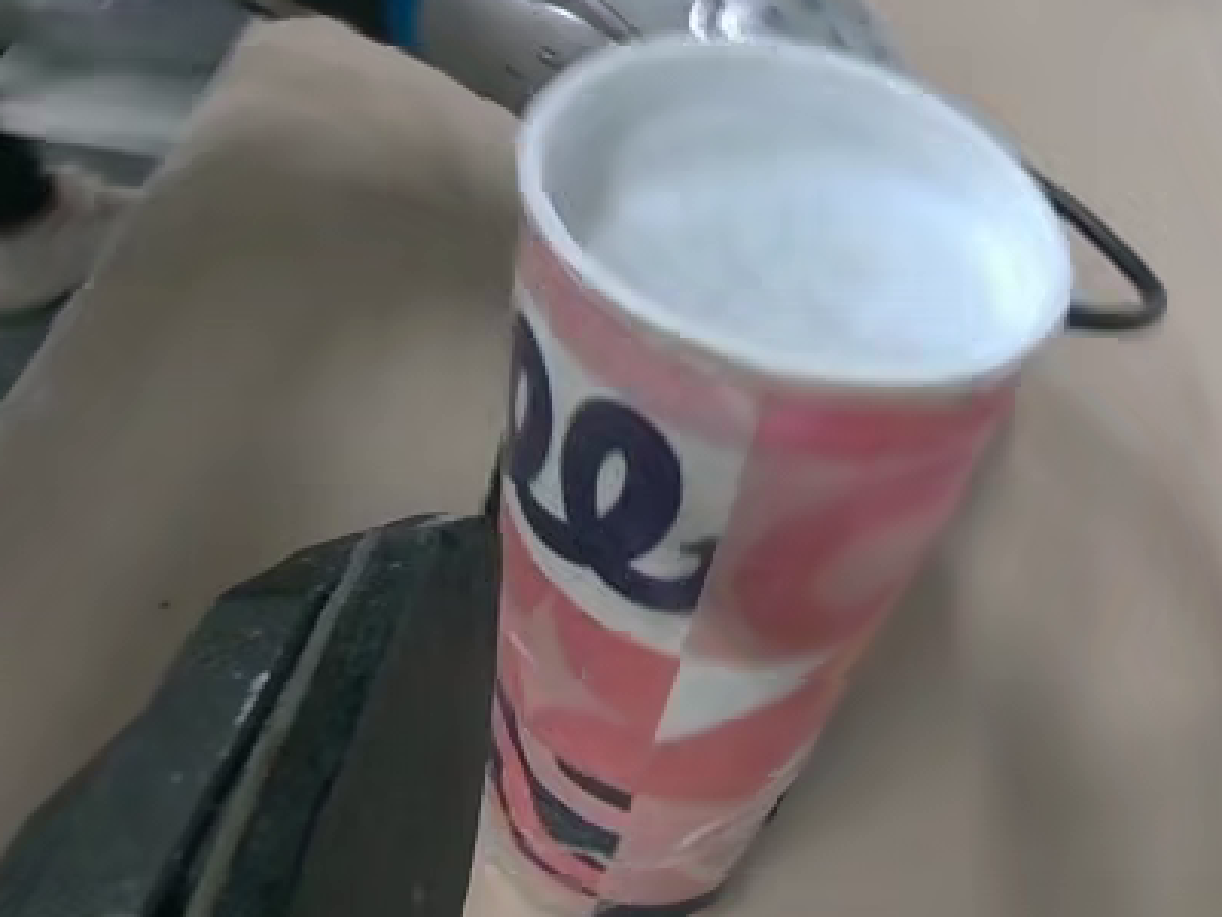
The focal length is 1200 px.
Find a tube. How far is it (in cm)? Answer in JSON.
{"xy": [745, 498], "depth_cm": 13.8}
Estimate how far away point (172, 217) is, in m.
0.314
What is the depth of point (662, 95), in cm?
15.4
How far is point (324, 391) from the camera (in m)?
0.289
